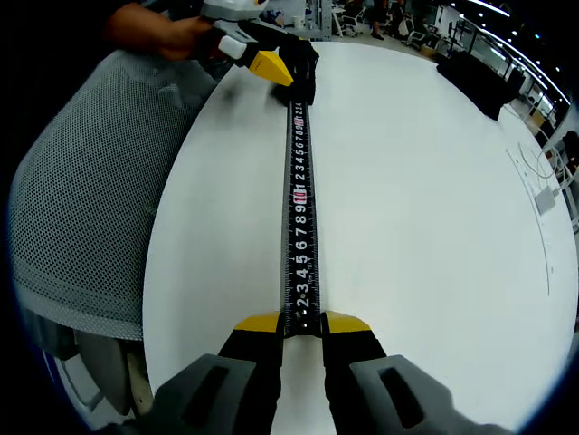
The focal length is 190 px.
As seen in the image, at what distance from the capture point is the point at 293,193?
0.151 metres

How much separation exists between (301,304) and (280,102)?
24.5 cm

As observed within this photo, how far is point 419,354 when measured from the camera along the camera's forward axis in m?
0.104

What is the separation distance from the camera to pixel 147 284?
0.140m

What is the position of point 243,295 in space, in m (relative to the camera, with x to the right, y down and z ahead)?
(-0.040, 0.056, 0.135)

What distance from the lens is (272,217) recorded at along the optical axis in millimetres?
158

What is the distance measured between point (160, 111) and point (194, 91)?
3.71 inches

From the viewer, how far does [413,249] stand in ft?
0.456

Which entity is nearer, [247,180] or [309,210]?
[309,210]

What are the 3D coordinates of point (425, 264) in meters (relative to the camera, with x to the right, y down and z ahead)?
(0.108, 0.035, 0.133)

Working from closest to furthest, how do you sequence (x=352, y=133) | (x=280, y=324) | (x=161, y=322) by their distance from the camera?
(x=280, y=324)
(x=161, y=322)
(x=352, y=133)

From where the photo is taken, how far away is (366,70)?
27.1cm

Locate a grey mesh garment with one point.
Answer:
[80, 181]

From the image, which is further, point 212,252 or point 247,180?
point 247,180

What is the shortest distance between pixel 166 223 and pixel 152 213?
47 millimetres

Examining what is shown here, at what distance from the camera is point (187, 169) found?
19.0 cm

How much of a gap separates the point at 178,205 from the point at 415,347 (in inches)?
10.04

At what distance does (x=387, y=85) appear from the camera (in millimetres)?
244
